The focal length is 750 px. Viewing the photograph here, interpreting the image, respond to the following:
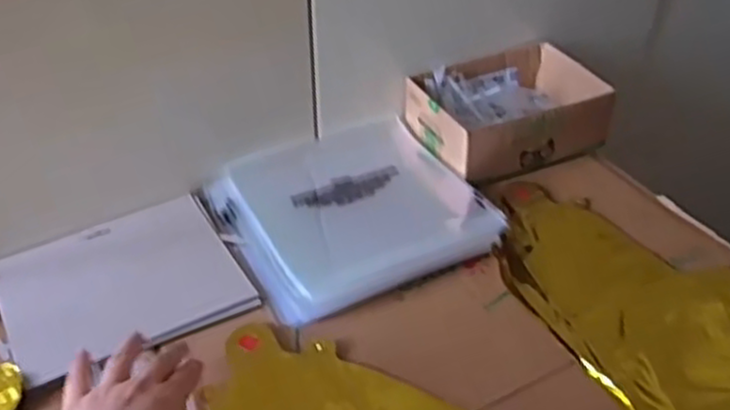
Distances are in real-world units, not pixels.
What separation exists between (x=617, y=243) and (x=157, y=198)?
17.71 inches

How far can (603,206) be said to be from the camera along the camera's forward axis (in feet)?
2.472

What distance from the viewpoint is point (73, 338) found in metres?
0.617

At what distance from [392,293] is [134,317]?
0.734ft

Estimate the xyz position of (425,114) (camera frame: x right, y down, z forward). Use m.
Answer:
(0.063, -0.095, 0.783)

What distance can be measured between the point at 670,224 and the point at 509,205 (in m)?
0.158

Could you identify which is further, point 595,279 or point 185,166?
point 185,166

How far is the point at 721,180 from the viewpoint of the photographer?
1.364 meters

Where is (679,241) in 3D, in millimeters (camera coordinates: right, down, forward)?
(305, 35, 727)

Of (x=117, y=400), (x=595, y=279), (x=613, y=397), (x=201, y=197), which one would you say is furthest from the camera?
(x=201, y=197)

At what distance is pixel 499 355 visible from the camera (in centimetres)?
63.3

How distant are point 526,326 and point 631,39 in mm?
498

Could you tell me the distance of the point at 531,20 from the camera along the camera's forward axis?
91.1 cm

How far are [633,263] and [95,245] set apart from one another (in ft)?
1.649

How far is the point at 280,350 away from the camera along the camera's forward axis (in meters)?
0.603

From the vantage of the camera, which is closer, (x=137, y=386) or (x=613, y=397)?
(x=137, y=386)

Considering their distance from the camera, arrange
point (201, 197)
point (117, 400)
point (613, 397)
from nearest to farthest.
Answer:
point (117, 400), point (613, 397), point (201, 197)

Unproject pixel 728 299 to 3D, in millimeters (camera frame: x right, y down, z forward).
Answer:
(323, 84, 668)

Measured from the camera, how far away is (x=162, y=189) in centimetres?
75.0

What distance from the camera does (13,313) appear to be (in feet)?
2.088

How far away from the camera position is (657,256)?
706mm

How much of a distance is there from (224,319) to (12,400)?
0.170 m

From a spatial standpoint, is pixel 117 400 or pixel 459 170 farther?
pixel 459 170
